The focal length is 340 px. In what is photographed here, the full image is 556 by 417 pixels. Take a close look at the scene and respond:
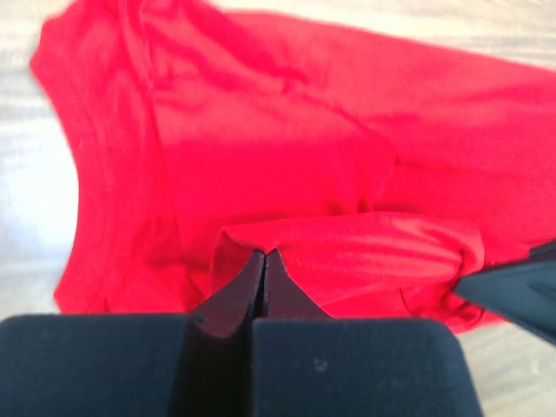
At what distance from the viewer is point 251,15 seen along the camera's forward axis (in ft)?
0.795

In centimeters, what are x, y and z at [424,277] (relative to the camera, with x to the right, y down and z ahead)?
(7.7, 3.5, 18.0)

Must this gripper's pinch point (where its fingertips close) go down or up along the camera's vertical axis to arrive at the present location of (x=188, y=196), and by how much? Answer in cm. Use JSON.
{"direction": "up", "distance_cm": 3.0}

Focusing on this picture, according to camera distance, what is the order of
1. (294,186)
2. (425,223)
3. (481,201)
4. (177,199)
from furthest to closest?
(481,201) > (294,186) > (177,199) > (425,223)

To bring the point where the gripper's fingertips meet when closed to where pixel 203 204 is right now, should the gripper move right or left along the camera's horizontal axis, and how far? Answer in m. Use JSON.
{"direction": "left", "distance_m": 0.047}

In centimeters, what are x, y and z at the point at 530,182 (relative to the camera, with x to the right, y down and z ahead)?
(24.4, -2.9, 32.8)

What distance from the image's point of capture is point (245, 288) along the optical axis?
97mm

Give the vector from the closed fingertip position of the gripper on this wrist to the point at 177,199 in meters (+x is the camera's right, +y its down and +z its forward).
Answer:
(-0.064, -0.028, 0.084)

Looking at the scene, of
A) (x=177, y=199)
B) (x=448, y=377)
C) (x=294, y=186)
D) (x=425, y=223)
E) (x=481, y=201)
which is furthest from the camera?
(x=481, y=201)

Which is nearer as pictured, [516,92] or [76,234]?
[76,234]

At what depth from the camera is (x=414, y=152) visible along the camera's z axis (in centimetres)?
28.9

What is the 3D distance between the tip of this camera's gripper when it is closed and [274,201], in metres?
0.107

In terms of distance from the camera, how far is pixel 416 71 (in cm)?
28.6

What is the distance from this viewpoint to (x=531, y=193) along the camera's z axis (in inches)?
12.96

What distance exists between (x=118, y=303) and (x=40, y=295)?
1.89 inches

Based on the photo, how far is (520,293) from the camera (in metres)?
0.180

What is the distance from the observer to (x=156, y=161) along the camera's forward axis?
229mm

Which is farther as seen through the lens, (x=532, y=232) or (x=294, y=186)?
(x=532, y=232)

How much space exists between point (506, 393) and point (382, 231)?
1.022 feet

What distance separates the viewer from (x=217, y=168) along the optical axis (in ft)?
0.790

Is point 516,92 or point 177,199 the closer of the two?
point 177,199

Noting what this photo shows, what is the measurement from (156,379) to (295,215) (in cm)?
22.8

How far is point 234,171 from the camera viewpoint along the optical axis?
24.4 cm

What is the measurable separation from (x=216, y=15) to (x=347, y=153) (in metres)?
0.136

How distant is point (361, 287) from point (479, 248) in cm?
7.2

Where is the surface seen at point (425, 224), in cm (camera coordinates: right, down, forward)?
(7.6, 0.6, 17.8)

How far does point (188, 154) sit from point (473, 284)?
0.194m
